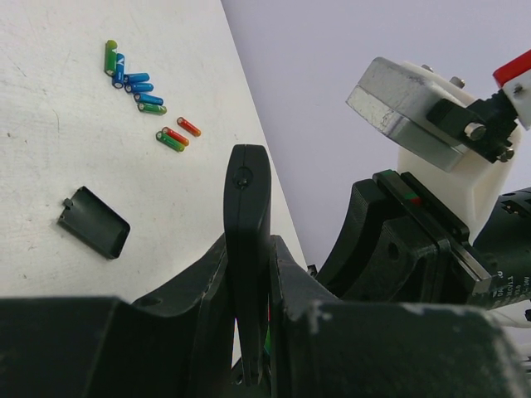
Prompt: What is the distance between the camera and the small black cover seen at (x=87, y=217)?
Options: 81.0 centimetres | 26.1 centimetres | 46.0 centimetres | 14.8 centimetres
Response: 26.1 centimetres

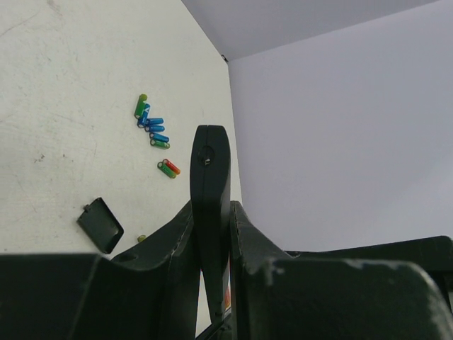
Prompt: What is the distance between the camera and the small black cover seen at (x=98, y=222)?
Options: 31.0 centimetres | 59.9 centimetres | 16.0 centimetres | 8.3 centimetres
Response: 31.0 centimetres

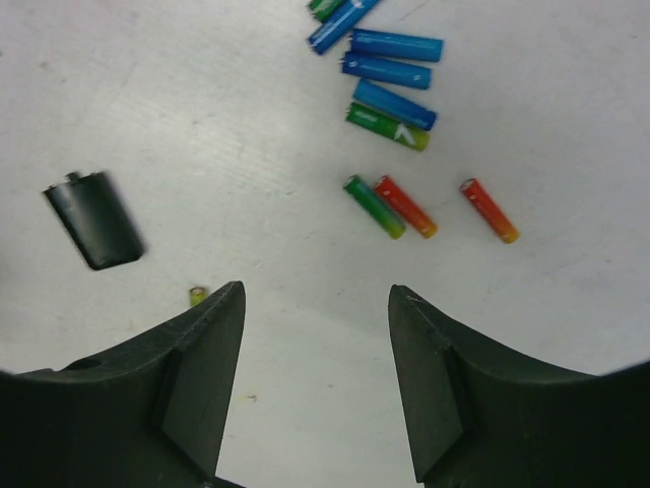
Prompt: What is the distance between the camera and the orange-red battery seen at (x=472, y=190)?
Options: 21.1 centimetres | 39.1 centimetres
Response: 21.1 centimetres

